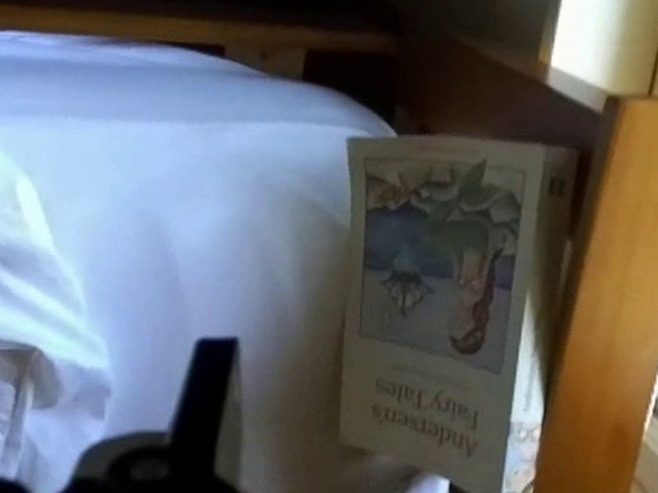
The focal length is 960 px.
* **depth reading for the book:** 53.2 cm
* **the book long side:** 19.3 cm
